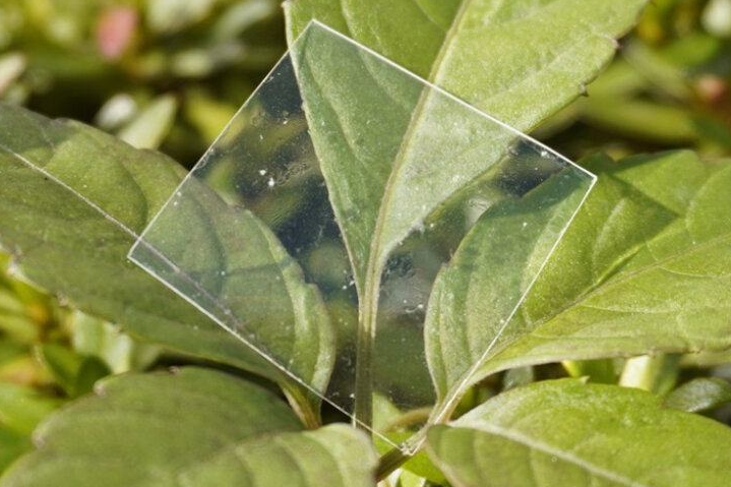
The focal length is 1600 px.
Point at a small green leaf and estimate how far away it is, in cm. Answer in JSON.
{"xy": [18, 406], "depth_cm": 17.8}
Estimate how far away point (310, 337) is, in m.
0.143
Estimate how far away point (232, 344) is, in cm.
13.8
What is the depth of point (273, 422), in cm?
13.3
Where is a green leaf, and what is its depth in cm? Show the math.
Position in the image: (386, 147)
Opposite edges: (317, 25), (421, 227)
Apparent span = √((421 - 317)² + (227 - 25)²) = 227 px
Physical span ≈ 2.1 cm
Distance from the camera = focal length · physical span / apparent span = 1600 · 2.1 / 227 = 14.8 cm
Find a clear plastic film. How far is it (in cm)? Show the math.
Position in the image: (361, 226)
Opposite edges: (133, 246), (576, 209)
Apparent span = √((576 - 133)² + (246 - 209)²) = 445 px
Physical span ≈ 4.1 cm
Distance from the camera = focal length · physical span / apparent span = 1600 · 4.1 / 445 = 14.7 cm
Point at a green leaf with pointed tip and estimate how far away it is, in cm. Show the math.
Position in the image: (493, 277)
Opposite edges: (430, 372), (572, 169)
Apparent span = √((572 - 430)² + (372 - 169)²) = 248 px
Physical span ≈ 2.3 cm
Distance from the camera = focal length · physical span / apparent span = 1600 · 2.3 / 248 = 14.8 cm
